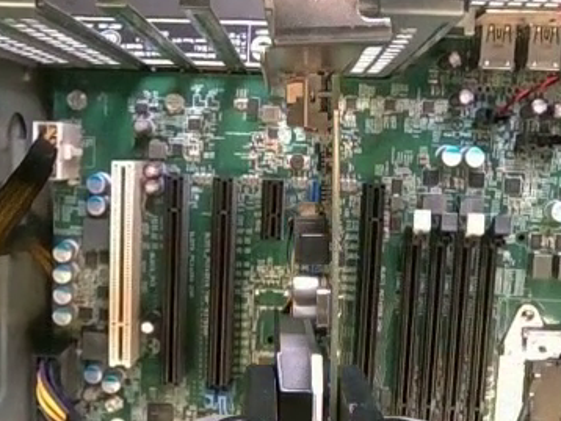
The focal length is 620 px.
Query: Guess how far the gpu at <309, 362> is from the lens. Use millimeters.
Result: about 141 mm
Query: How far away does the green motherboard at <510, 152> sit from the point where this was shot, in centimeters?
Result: about 25.6 cm
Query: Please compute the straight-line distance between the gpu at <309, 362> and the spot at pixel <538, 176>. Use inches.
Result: about 6.3 in
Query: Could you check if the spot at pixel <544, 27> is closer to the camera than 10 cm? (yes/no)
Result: no
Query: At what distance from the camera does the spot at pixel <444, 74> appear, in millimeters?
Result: about 254 mm
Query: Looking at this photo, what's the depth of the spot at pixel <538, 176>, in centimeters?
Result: about 25.6 cm
